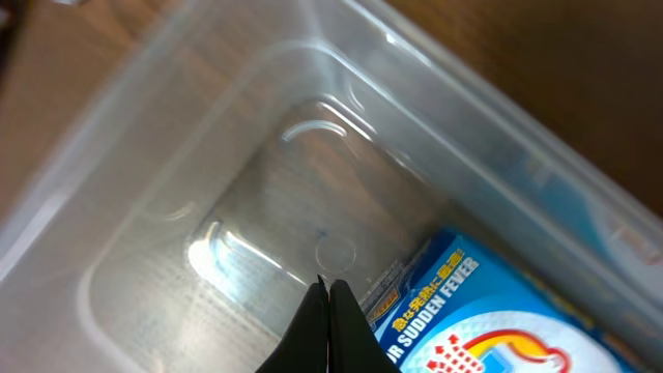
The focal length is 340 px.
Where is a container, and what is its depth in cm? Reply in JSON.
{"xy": [291, 138], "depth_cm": 17.4}
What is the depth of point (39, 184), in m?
0.179
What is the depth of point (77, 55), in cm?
17.6
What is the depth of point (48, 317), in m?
0.181
